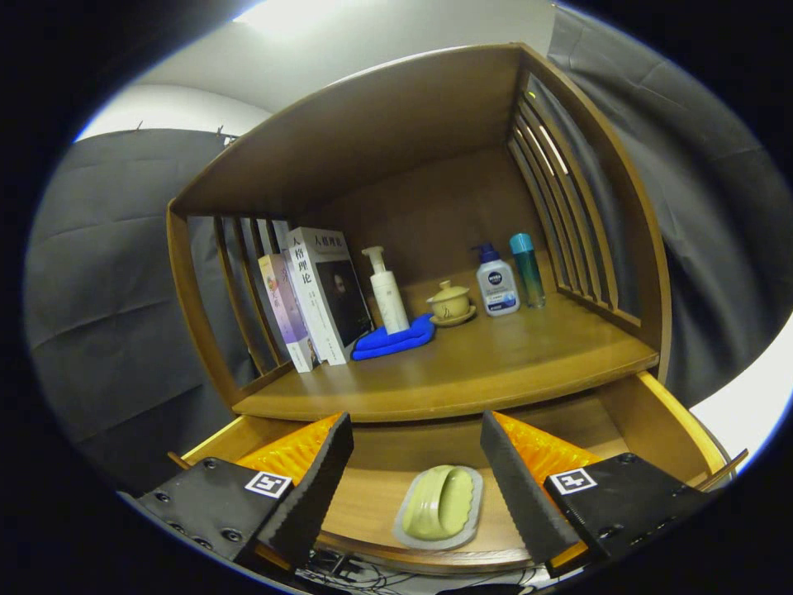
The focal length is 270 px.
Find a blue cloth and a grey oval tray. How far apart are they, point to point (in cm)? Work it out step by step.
Blue cloth: pixel (393, 338), depth ≈ 42.3 cm
Grey oval tray: pixel (477, 497), depth ≈ 18.2 cm
Gap in the image plane ≈ 17.0 cm
Depth gap = 42.3 - 18.2 = 24.1 cm
Total distance = sqrt(gap in the image plane^2 + depth gap^2) = sqrt(17.0^2 + 24.1^2) = 29.5 cm
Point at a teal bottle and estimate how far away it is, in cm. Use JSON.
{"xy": [527, 268], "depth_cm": 41.6}
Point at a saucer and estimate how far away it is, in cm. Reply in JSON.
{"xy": [455, 321], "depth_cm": 46.6}
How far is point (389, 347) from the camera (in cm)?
41.7
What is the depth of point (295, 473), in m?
0.075
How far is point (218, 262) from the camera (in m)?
0.829
